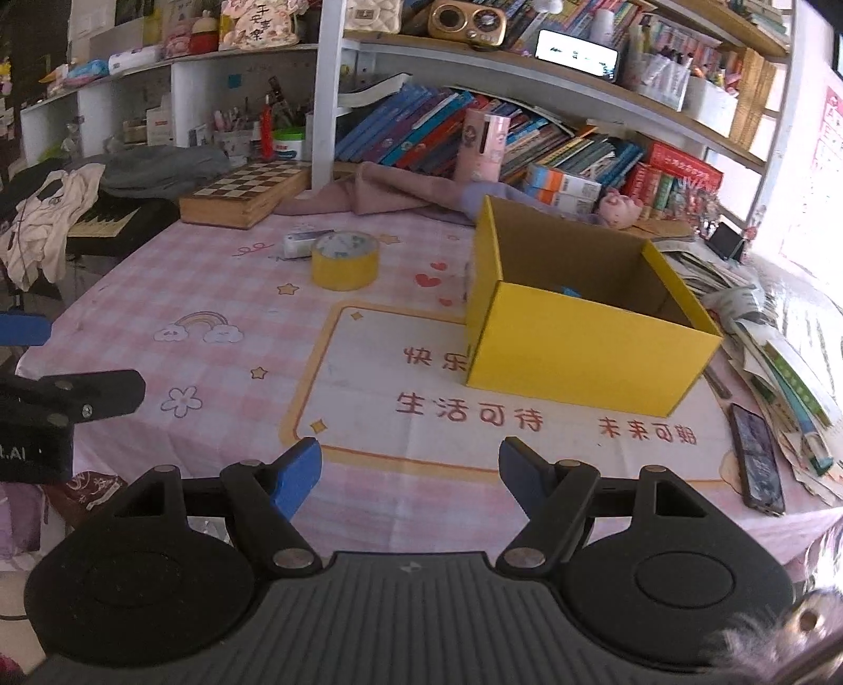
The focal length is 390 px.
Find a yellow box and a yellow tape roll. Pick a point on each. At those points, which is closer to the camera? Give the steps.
Yellow box: pixel (630, 345), depth ≈ 31.3 cm
Yellow tape roll: pixel (346, 257), depth ≈ 44.9 cm
Depths: 31.3 < 44.9
Answer: yellow box
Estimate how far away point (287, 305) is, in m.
0.439
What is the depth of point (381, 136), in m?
0.743
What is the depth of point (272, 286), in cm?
46.4
